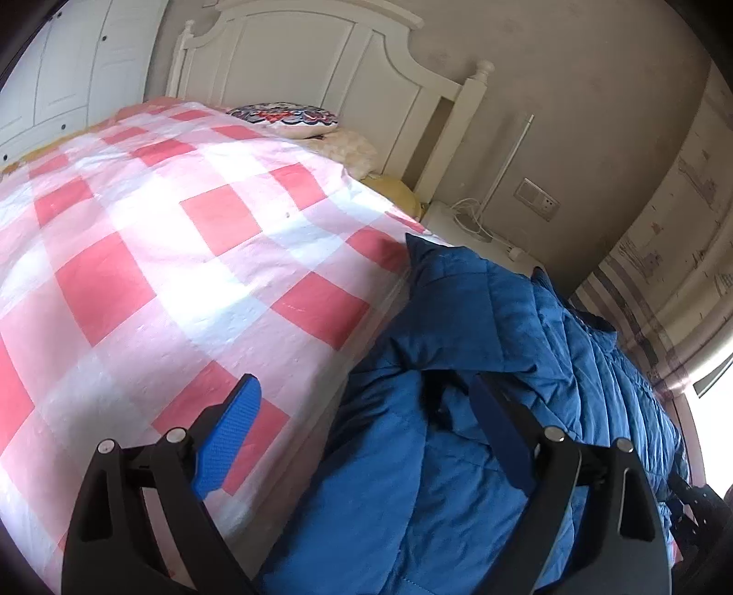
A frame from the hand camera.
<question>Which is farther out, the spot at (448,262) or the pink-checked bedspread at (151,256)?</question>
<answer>spot at (448,262)</answer>
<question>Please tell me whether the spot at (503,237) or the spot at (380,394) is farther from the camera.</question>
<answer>spot at (503,237)</answer>
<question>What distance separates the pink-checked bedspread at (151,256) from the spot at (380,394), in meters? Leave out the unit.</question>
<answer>0.172</answer>
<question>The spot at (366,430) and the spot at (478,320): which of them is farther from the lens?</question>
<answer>spot at (478,320)</answer>
